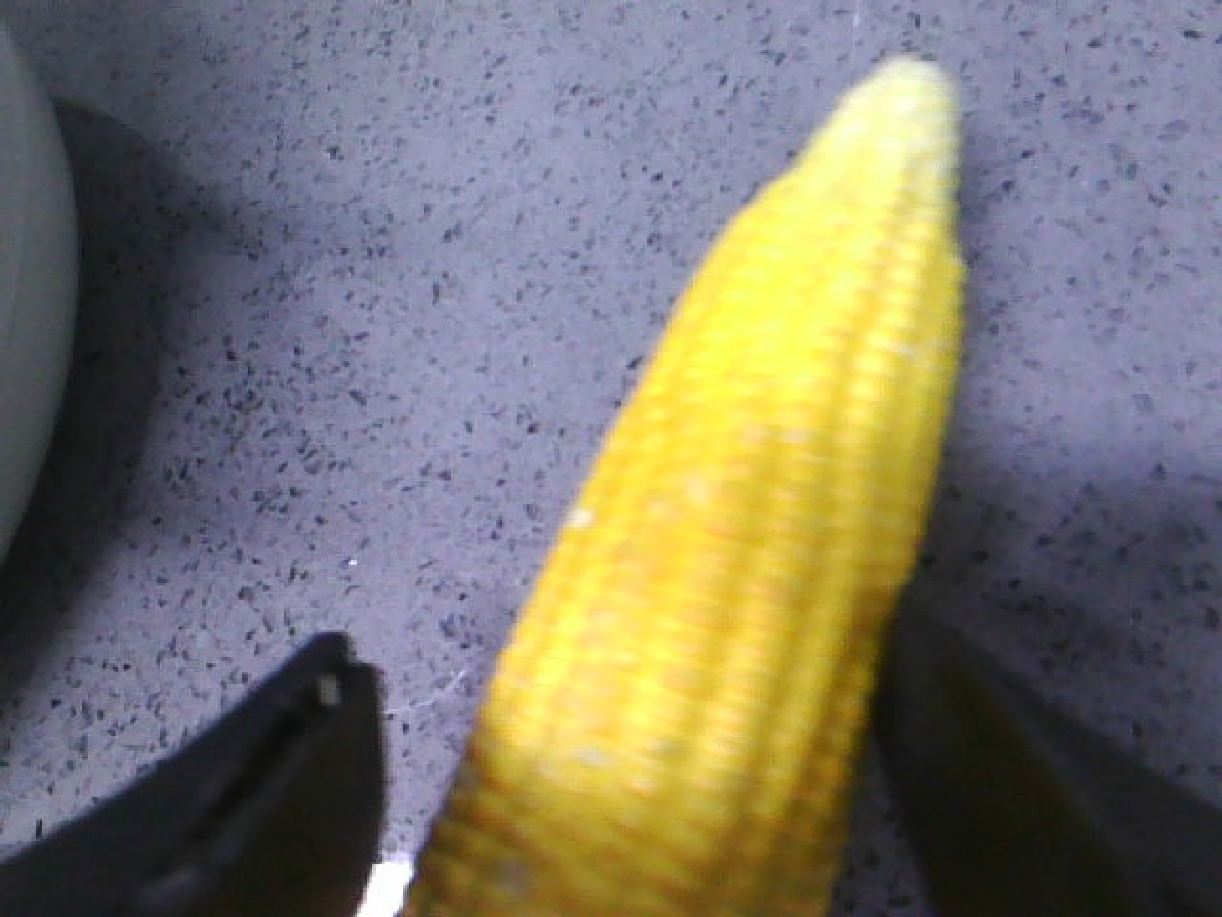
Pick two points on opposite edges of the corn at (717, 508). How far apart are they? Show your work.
Actual span ≈ 4.5 cm
Endpoints: (597, 460), (903, 583)
Span in pixels = √((903 - 597)² + (583 - 460)²) = 330 px
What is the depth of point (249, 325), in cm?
20.2
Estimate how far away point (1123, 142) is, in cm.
17.0
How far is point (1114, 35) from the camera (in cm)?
17.8
